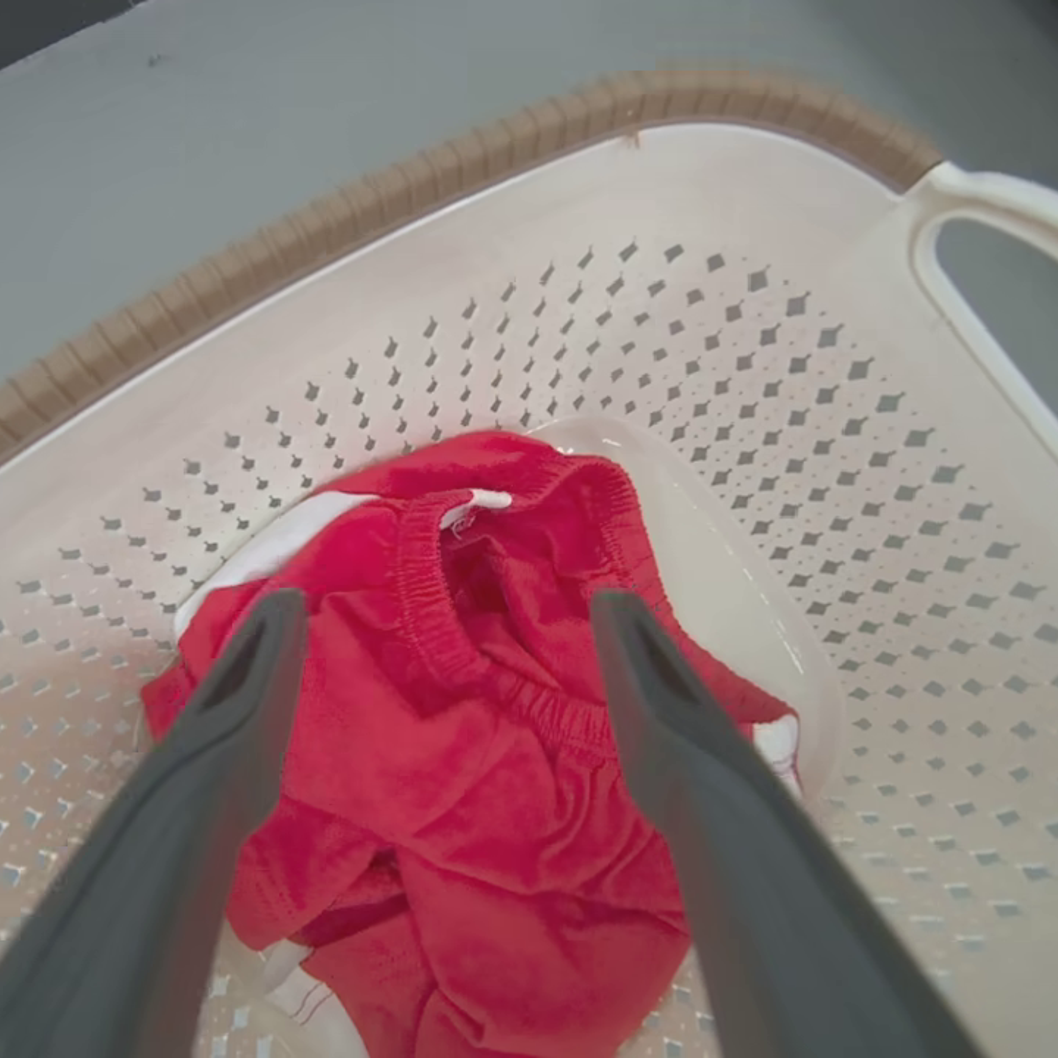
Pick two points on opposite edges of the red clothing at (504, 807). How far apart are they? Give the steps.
Real size ≈ 19.1 cm
Edge pixels: (293, 508), (649, 1012)
Size in the image = √((649 − 293)² + (1012 − 508)²) = 617 px
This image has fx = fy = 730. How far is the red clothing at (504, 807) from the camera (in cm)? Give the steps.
Depth = focal length × real size ÷ size in the image = 730 × 19.1 ÷ 617 = 22.6 cm
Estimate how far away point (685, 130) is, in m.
0.17
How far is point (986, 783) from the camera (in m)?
0.20
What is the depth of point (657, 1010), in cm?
22.2
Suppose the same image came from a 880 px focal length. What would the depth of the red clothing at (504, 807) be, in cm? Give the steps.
Depth = focal length × real size ÷ size in the image = 880 × 19.1 ÷ 617 = 27.2 cm
